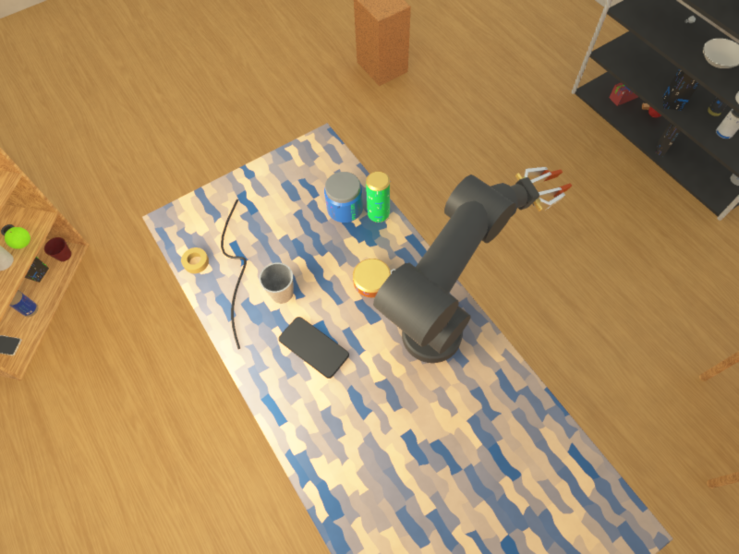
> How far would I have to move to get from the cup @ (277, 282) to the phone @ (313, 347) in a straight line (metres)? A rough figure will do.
0.2 m
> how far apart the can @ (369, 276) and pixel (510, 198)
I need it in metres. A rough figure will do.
0.3 m
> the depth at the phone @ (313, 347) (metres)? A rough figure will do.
1.2 m
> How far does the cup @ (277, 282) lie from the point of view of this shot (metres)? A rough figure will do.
1.3 m
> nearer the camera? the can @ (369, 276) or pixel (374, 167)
the can @ (369, 276)
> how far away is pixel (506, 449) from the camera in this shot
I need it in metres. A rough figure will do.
1.1 m
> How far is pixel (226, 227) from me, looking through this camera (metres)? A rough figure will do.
1.3 m
